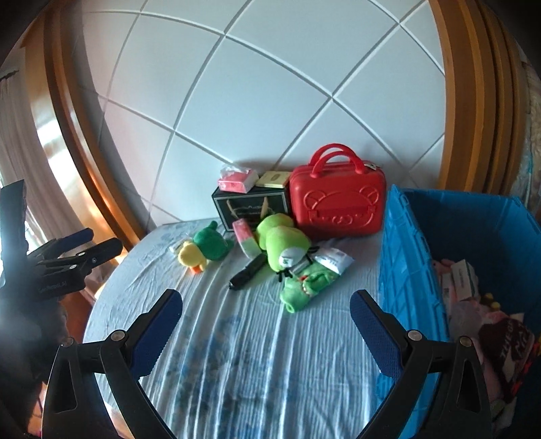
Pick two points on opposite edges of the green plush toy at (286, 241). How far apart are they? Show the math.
True size ~ 12.1 cm
Edges: (267, 255), (301, 231)
Size in the image = sqrt((301 - 267)**2 + (255 - 231)**2) = 42 px
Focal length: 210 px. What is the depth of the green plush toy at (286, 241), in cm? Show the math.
Distance = focal length * true size / size in the image = 210 * 12.1 / 42 = 60.5 cm
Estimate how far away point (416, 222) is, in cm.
25.6
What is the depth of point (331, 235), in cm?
66.2
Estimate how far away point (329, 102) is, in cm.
57.7
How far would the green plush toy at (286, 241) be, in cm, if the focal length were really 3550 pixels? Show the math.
Distance = focal length * true size / size in the image = 3550 * 12.1 / 42 = 1022.7 cm
